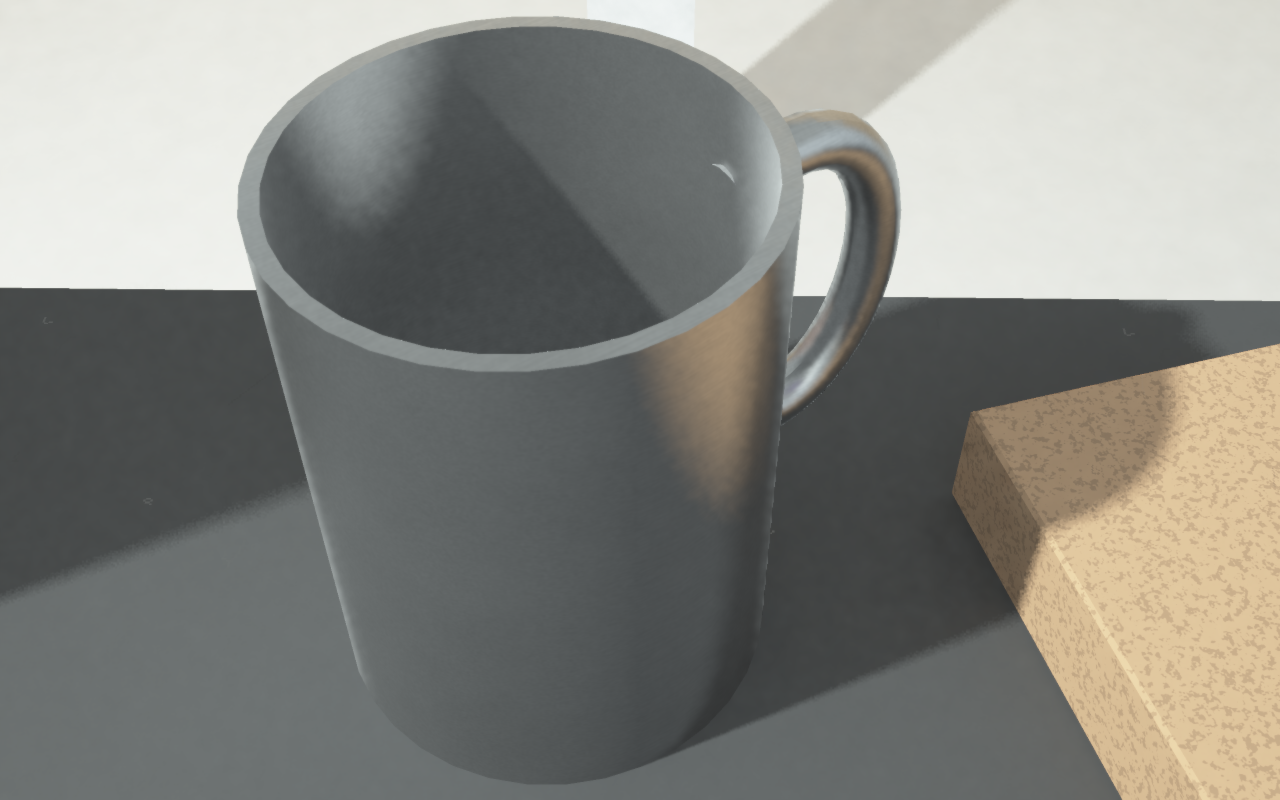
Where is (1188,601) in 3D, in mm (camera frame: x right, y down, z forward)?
(93, 34, 247)

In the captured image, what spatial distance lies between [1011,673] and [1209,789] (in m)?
0.049

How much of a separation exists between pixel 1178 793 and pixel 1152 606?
0.032 m

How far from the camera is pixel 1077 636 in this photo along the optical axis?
253mm

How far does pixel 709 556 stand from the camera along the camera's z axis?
222mm

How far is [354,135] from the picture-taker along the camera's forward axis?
0.228 meters

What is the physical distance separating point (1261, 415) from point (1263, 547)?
0.032 meters

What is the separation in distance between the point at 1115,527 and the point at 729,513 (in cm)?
8.1

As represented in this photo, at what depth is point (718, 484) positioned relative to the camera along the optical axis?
0.211m

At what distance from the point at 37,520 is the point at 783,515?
0.493 feet

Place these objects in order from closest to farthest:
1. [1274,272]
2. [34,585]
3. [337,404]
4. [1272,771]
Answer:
[337,404] → [1272,771] → [34,585] → [1274,272]

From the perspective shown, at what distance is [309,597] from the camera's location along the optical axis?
28.0 cm

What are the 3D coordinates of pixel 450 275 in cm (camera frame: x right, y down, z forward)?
(-3.4, -2.2, 26.1)

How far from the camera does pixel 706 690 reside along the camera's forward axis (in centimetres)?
25.1

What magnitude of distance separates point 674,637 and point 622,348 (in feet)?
0.222

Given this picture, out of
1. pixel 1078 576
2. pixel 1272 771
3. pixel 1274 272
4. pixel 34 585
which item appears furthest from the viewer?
pixel 1274 272

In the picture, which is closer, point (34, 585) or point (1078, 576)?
point (1078, 576)

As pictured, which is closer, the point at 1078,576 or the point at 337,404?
the point at 337,404

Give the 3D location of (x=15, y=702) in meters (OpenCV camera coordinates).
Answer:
(-0.113, 0.055, 0.264)

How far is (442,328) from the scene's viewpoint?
26.9 cm

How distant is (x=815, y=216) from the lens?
68.92 inches

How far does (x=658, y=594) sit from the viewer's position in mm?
220
